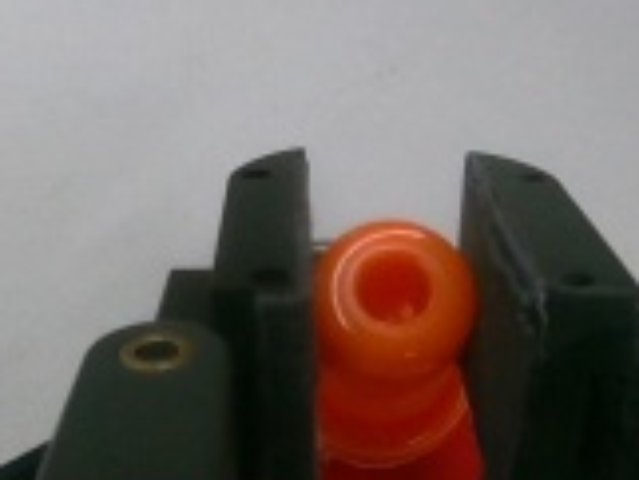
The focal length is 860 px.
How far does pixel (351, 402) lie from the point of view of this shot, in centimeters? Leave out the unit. 10.1
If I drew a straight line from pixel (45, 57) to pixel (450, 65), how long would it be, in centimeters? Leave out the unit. 8.7
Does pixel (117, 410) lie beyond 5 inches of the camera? no
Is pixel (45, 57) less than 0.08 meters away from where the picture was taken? no
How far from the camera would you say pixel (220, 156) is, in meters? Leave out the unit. 0.171
